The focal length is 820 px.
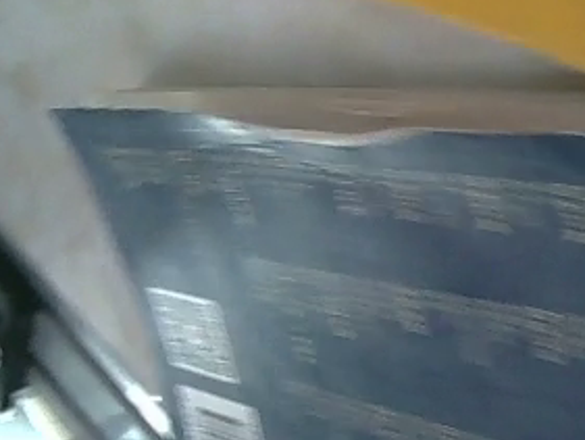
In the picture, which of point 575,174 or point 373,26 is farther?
point 373,26

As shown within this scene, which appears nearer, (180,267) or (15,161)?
(180,267)

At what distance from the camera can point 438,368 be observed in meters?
0.165

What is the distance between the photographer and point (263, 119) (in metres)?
0.167

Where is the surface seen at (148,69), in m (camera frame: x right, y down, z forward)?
(-0.036, -0.038, 0.224)

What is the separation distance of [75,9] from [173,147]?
0.230ft

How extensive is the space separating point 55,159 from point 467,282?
160 millimetres

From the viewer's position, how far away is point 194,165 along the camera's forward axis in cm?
19.1

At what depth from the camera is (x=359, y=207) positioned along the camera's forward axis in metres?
0.164

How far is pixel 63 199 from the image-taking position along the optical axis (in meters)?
0.272

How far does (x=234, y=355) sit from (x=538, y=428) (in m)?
0.088

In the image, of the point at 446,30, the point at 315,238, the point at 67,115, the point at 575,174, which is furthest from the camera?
the point at 67,115

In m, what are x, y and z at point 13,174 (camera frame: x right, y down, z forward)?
(-0.091, -0.014, 0.291)

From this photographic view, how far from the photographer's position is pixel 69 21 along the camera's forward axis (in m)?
0.243

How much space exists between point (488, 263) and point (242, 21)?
8.5 cm

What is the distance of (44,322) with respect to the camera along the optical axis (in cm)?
30.8

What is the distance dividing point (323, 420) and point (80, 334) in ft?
0.407

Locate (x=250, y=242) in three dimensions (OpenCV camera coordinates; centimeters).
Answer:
(-0.9, 0.5, 19.1)

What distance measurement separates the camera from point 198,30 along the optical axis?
0.675ft

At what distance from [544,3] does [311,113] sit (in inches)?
2.21

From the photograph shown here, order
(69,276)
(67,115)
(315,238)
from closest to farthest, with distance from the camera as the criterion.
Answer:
(315,238) → (67,115) → (69,276)

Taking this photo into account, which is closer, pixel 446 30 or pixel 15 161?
pixel 446 30

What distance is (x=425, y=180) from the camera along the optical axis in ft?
0.488
